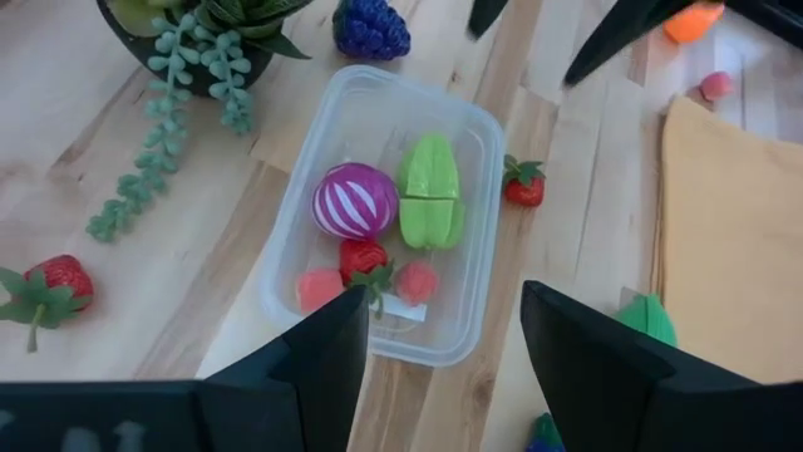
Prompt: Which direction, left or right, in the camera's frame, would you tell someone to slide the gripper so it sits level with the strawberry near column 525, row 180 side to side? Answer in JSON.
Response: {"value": "right"}

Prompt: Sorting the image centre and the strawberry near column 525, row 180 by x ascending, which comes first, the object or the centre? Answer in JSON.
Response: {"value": "the centre"}

